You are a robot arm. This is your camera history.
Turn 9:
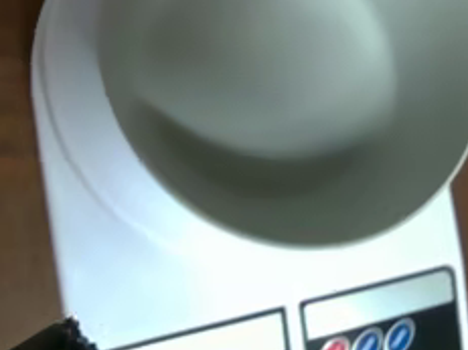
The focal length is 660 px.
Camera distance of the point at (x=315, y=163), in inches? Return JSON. {"estimate_in": 9.0}
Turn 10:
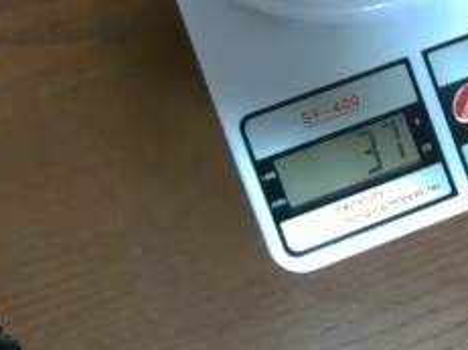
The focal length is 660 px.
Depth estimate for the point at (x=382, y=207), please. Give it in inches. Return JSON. {"estimate_in": 9.6}
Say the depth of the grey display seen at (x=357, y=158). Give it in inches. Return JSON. {"estimate_in": 9.6}
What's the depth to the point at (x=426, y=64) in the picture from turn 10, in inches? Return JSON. {"estimate_in": 9.5}
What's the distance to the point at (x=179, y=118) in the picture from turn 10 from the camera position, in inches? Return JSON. {"estimate_in": 10.6}
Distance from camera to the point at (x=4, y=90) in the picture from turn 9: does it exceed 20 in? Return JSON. {"estimate": false}
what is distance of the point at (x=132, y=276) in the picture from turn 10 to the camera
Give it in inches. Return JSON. {"estimate_in": 10.4}
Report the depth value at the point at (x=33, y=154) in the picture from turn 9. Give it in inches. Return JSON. {"estimate_in": 9.8}
